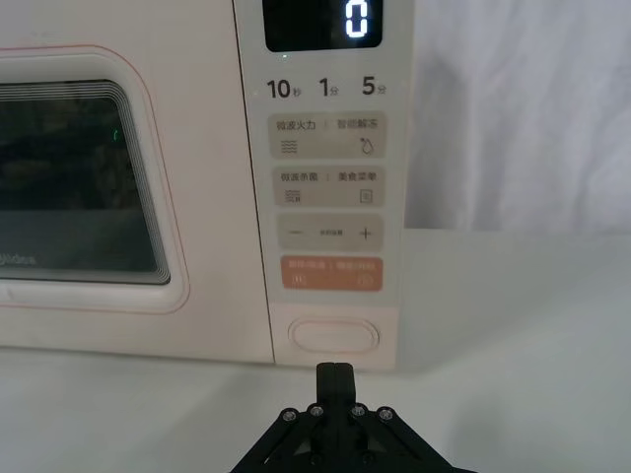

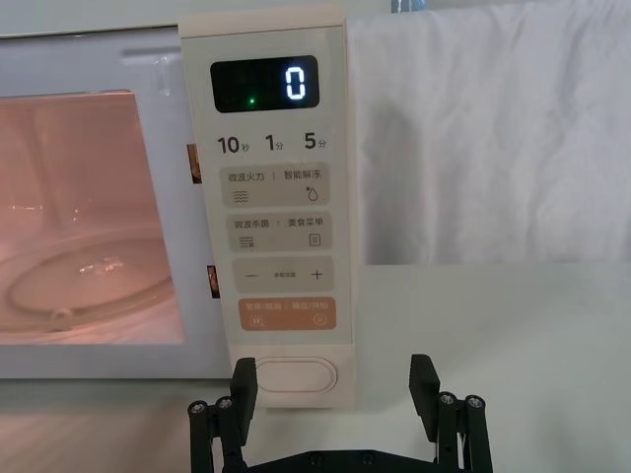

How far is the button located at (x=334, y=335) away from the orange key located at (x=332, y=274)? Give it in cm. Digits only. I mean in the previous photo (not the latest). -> 4.5
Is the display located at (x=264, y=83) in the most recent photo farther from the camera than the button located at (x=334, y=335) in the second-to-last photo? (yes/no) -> No
